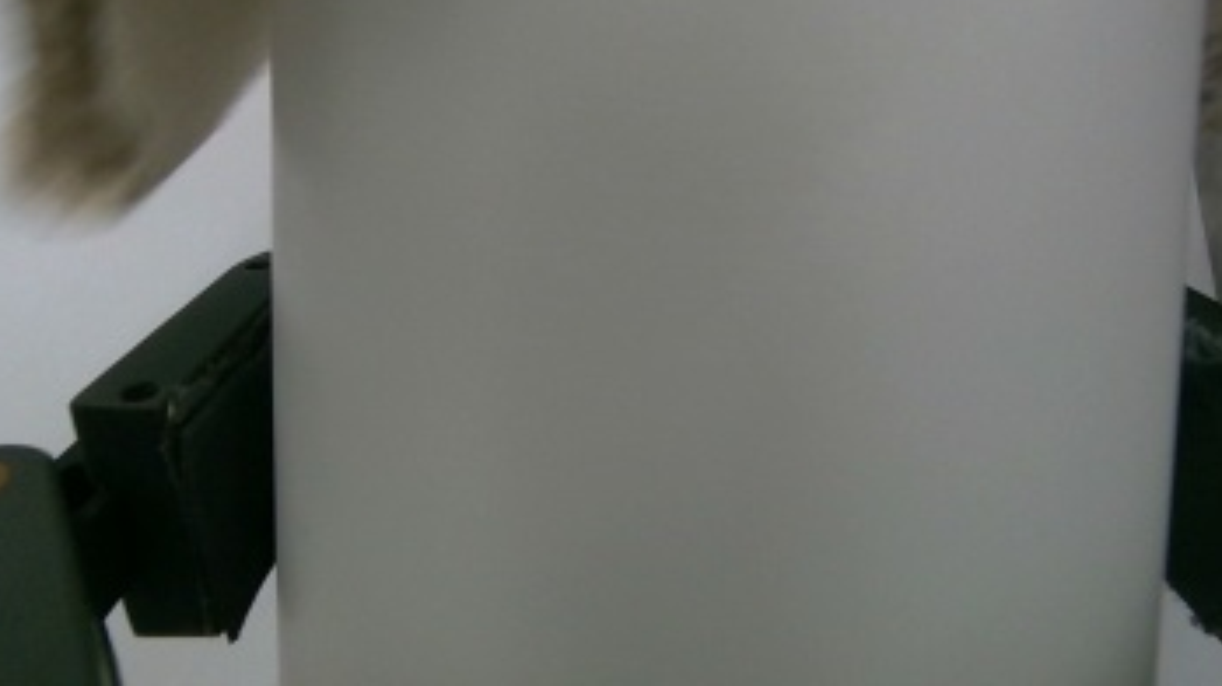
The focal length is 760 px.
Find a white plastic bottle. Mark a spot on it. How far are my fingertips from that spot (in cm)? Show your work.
Where the fingertips would meet: at (666, 280), depth ~ 11.2 cm
White plastic bottle: at (733, 281), depth ~ 5.7 cm
Ahead = object depth - fingertip depth = 5.7 - 11.2 = -5.5 cm
Right of the fingertips ~ 0.0 cm
Down from the fingertips ~ -0.1 cm
Total distance = sqrt(ahead**2 + right**2 + down**2) = sqrt((-5.5)**2 + 0.0**2 + (-0.1)**2) = 5.5 cm
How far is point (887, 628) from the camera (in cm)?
5.9
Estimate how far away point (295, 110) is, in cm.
6.5
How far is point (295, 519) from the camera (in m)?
0.07
